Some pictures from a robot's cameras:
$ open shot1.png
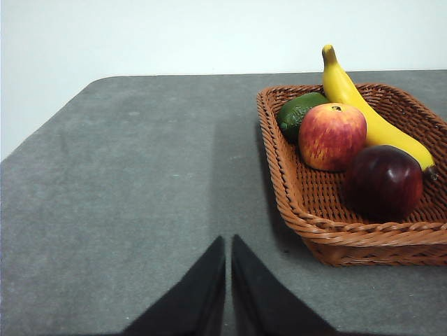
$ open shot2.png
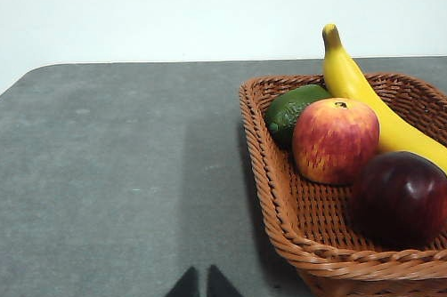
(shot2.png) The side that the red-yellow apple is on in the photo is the right.
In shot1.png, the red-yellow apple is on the right.
